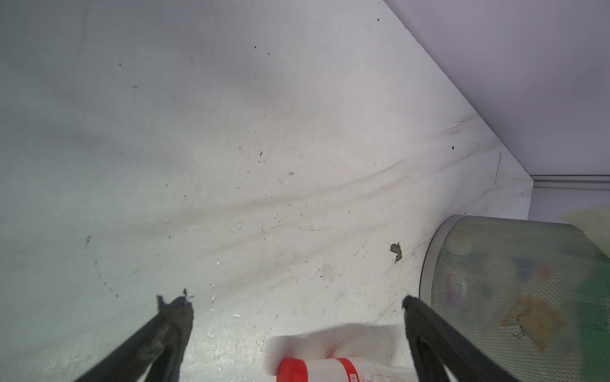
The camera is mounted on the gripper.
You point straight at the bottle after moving 0.06 metres to the right and 0.17 metres down.
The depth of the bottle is 0.22 metres.
